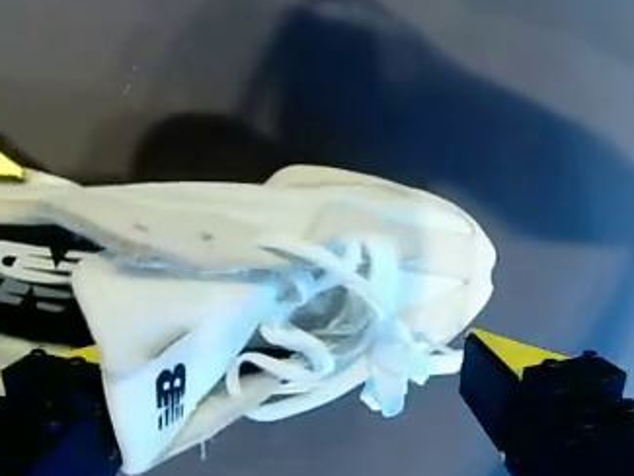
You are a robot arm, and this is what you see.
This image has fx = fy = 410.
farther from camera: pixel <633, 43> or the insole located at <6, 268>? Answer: Pixel <633, 43>
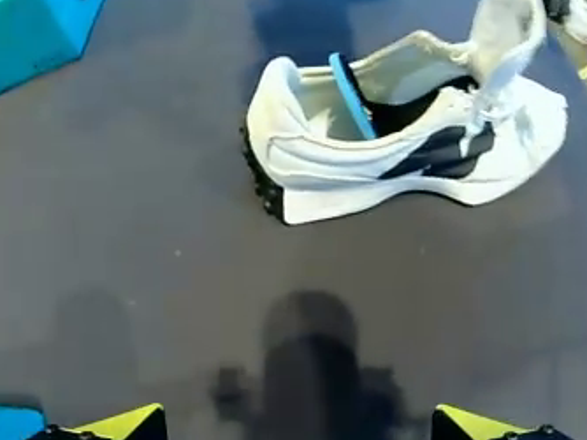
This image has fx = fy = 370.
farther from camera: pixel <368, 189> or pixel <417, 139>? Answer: Pixel <368, 189>
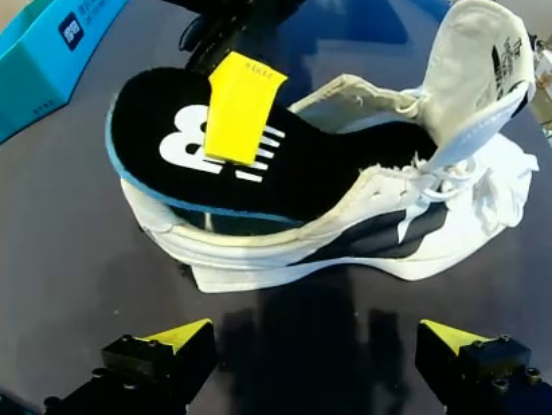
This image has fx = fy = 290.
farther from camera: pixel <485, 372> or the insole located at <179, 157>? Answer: The insole located at <179, 157>
